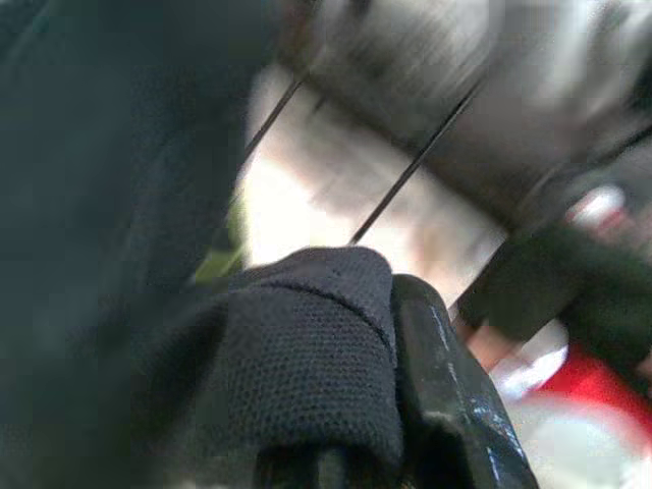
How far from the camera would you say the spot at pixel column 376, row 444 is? 53 mm
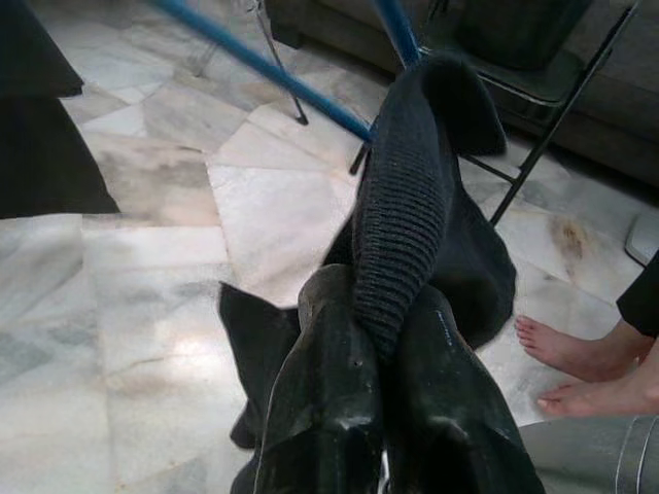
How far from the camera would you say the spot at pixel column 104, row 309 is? 888 mm
